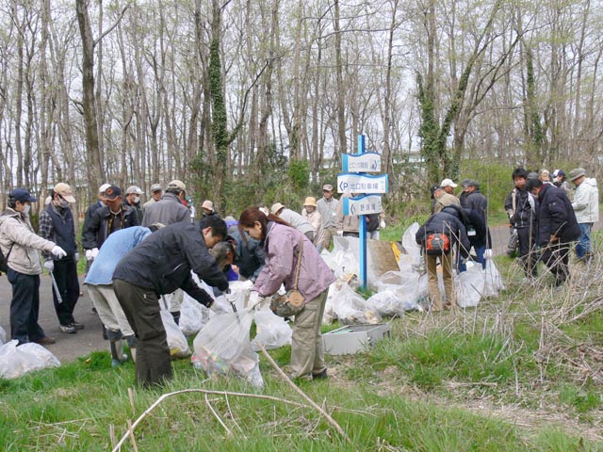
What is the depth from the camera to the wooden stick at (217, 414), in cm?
297.0
